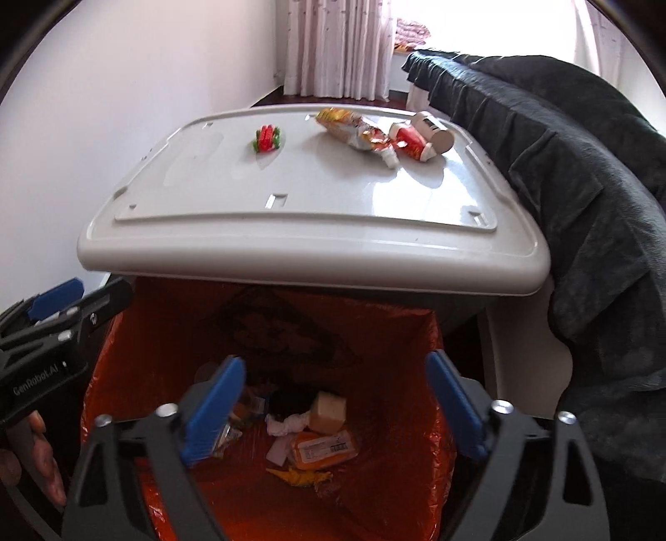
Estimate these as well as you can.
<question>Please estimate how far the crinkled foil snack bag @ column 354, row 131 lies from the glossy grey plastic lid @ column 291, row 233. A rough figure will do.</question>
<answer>approximately 21 cm</answer>
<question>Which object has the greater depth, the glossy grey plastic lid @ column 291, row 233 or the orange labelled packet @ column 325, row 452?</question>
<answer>the orange labelled packet</answer>
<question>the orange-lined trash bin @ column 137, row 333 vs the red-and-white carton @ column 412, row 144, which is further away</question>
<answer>the red-and-white carton</answer>
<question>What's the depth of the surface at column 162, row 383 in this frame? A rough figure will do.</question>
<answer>approximately 29 cm</answer>
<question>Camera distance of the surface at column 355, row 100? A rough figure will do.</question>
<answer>approximately 154 cm</answer>
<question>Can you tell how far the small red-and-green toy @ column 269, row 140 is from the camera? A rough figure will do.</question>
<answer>approximately 33 cm</answer>
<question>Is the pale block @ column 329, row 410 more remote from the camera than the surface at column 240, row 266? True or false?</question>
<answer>true</answer>
